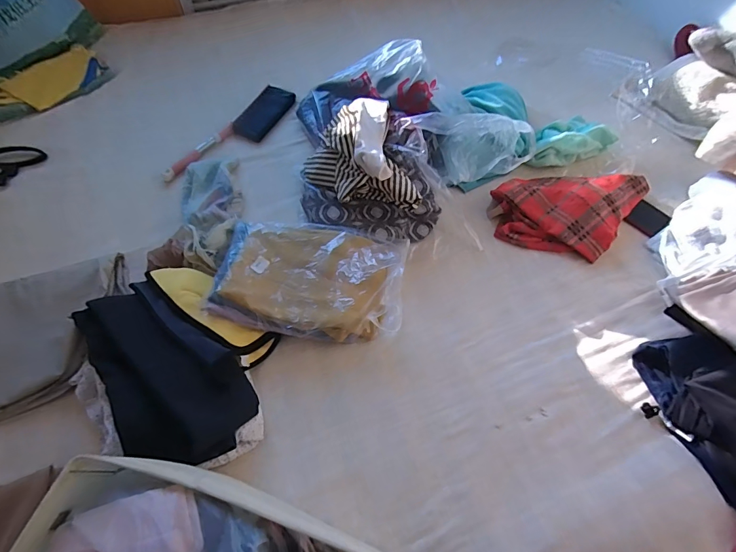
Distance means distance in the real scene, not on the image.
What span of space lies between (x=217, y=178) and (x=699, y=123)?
1.23 metres

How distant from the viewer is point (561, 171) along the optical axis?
1003 mm

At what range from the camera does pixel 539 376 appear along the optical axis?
742 mm

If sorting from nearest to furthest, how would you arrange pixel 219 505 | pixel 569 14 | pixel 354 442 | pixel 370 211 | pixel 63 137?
pixel 219 505 < pixel 354 442 < pixel 370 211 < pixel 63 137 < pixel 569 14

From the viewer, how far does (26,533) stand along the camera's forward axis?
0.45m

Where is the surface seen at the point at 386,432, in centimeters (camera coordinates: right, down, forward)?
(3.1, 27.0, 68.8)

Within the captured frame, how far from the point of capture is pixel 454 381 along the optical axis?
2.415ft

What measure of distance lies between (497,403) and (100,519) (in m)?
0.59

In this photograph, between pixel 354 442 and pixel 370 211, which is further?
pixel 370 211

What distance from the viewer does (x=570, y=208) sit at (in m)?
0.88

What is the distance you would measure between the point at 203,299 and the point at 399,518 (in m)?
0.50

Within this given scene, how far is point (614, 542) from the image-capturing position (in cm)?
61.2

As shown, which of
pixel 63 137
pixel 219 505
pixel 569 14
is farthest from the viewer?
pixel 569 14

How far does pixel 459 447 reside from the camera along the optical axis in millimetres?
675

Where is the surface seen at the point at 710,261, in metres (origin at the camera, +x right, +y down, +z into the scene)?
(0.702, -0.029, 0.818)

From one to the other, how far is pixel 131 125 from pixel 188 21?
0.59 metres

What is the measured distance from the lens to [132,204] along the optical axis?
0.94 m

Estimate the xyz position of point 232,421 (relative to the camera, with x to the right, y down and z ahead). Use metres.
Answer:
(-0.219, 0.235, 0.644)

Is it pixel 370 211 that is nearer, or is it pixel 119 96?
pixel 370 211

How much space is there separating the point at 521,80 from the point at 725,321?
76.8 centimetres

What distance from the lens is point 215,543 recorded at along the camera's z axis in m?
0.44

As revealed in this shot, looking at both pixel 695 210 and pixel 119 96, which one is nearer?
pixel 695 210

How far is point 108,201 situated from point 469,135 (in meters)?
0.84
